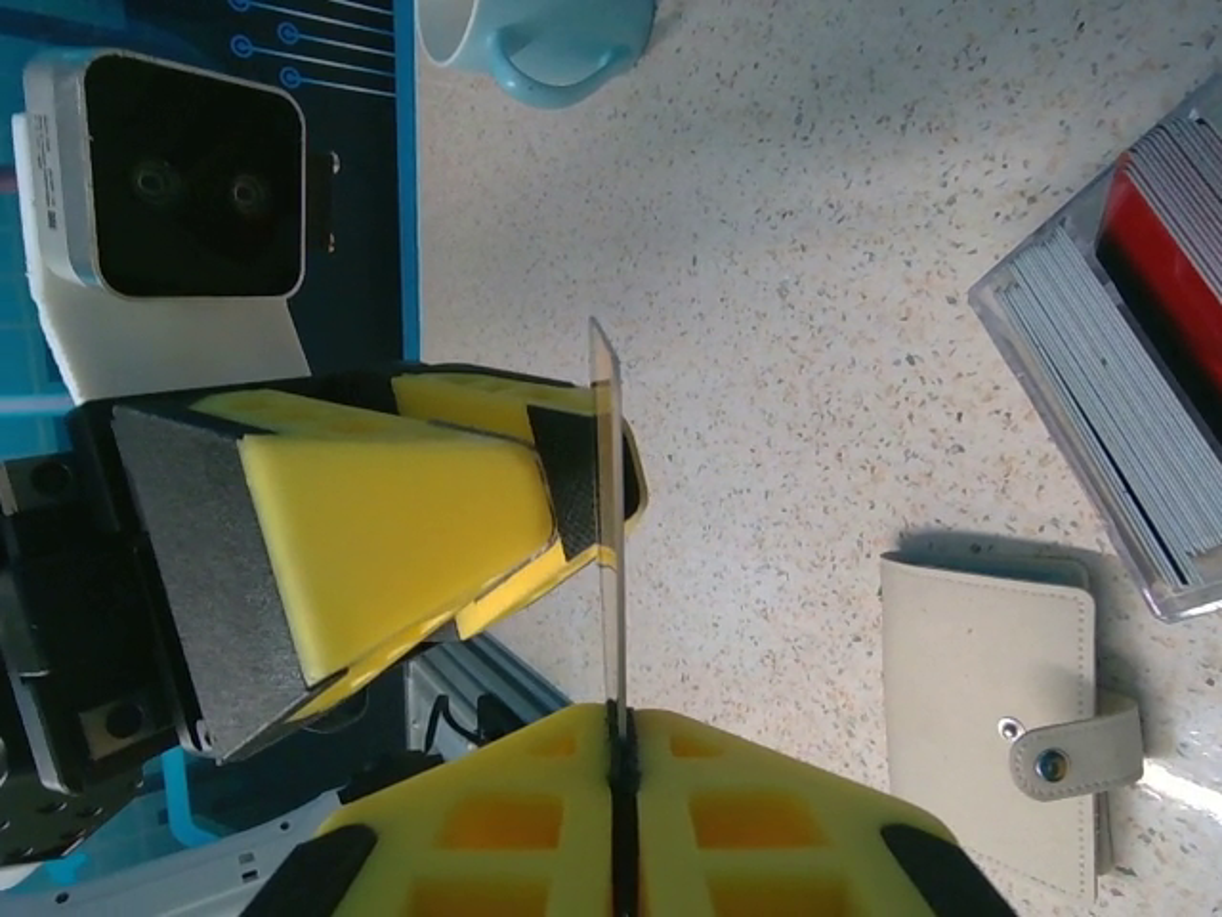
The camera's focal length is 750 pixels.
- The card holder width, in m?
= 0.087
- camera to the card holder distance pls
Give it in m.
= 0.249
